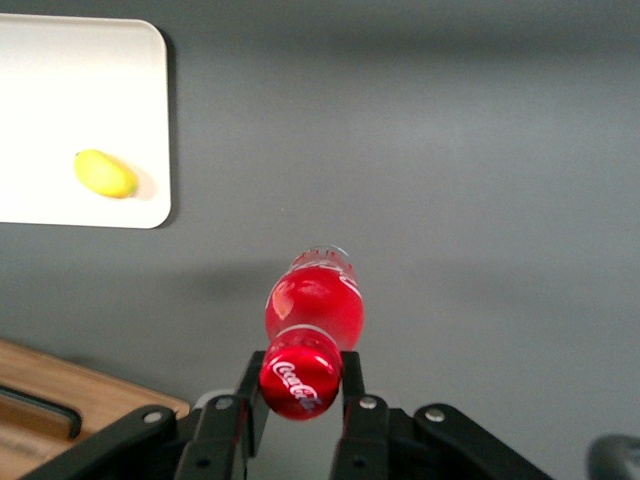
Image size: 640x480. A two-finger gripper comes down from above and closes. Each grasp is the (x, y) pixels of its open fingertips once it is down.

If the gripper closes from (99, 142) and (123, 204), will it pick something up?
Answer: Yes

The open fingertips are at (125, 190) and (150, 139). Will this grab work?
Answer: No

